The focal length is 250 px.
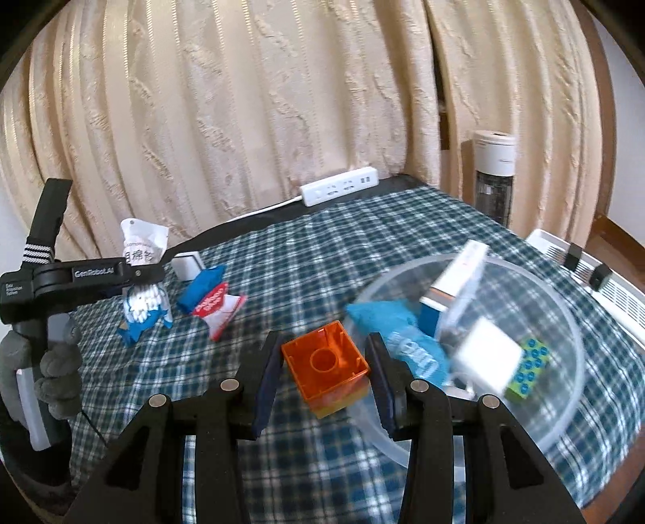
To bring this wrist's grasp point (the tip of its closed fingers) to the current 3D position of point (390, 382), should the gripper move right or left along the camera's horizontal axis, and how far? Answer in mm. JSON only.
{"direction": "right", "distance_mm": 22}

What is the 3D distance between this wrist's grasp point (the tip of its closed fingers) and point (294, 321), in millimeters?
152

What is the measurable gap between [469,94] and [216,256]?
2.470 feet

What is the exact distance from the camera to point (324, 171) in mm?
553

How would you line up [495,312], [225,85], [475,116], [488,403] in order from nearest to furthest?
[488,403]
[495,312]
[225,85]
[475,116]

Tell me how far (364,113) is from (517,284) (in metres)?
0.452

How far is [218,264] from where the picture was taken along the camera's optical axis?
434 mm

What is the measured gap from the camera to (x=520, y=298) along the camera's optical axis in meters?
0.213

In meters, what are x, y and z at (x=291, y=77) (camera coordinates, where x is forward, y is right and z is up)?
(0.402, -0.067, 0.411)

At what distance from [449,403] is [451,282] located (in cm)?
13.3

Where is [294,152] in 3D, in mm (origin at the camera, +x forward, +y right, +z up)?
(511, -64, 270)

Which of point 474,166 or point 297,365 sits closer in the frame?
point 297,365

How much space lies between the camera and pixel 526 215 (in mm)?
658

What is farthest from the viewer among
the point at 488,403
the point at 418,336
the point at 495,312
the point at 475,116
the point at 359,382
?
the point at 475,116

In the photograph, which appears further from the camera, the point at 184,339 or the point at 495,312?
the point at 184,339

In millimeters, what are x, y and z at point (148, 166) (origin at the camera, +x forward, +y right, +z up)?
(434, -407, 248)

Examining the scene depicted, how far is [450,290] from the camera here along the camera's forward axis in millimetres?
172

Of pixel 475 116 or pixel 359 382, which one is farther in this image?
pixel 475 116

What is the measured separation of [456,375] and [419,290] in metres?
0.126

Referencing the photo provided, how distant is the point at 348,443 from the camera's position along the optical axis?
157 millimetres

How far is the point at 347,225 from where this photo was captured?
433 mm

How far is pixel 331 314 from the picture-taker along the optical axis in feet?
0.892

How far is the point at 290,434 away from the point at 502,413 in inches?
6.70

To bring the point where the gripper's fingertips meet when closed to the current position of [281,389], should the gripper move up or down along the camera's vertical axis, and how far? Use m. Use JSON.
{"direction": "down", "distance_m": 0.071}

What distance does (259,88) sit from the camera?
1.317 ft

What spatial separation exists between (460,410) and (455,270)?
0.147 meters

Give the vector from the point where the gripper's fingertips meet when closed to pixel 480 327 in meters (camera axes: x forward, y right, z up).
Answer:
(0.031, 0.120, -0.006)
